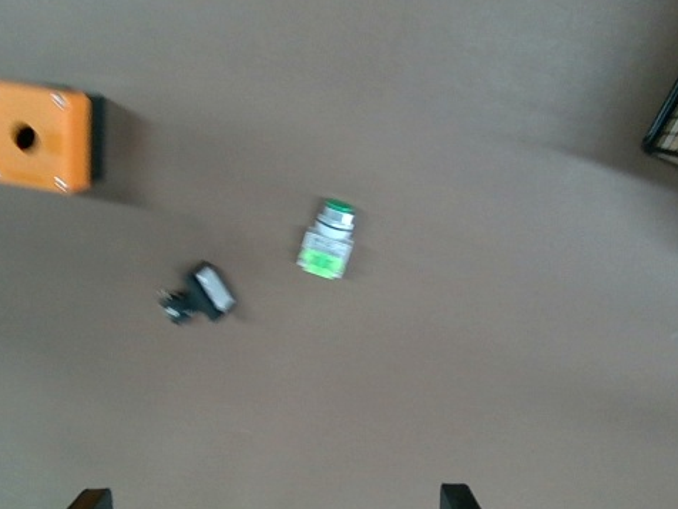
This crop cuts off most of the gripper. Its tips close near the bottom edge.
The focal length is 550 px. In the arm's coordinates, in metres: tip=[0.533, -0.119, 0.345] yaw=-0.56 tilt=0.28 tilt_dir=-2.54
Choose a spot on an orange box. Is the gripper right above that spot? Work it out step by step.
Orange box: at (40, 140)
Where the gripper would land: (346, 231)
Error right in the picture: about -0.237 m
Error up in the picture: about 0.082 m
Picture right, in the arm's axes = (cos(yaw), sin(yaw)) = (cos(-0.56), sin(-0.56)) = (0.847, -0.531)
Picture up, in the arm's axes = (-sin(yaw), cos(yaw)) = (0.531, 0.847)
Move = error right * picture right + error up * picture up = -0.237 * (0.847, -0.531) + 0.082 * (0.531, 0.847) = (-0.157, 0.195) m
Target = tip + move = (0.533, -0.119) + (-0.157, 0.195) = (0.376, 0.076) m
Distance to move = sqrt((-0.157)^2 + 0.195^2) = 0.250 m
Lined up (within 0.02 m)? 0.250 >= 0.02, so no
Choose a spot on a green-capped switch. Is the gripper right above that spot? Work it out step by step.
Green-capped switch: at (328, 244)
Where the gripper would land: (346, 231)
Error right in the picture: about -0.016 m
Error up in the picture: about -0.011 m
Picture right, in the arm's axes = (cos(yaw), sin(yaw)) = (cos(-0.56), sin(-0.56)) = (0.847, -0.531)
Picture up, in the arm's axes = (-sin(yaw), cos(yaw)) = (0.531, 0.847)
Move = error right * picture right + error up * picture up = -0.016 * (0.847, -0.531) + (-0.011) * (0.531, 0.847) = (-0.019, -0.001) m
Target = tip + move = (0.533, -0.119) + (-0.019, -0.001) = (0.514, -0.120) m
Distance to move = sqrt((-0.019)^2 + (-0.001)^2) = 0.019 m
Lined up (within 0.02 m)? 0.019 < 0.02, so yes
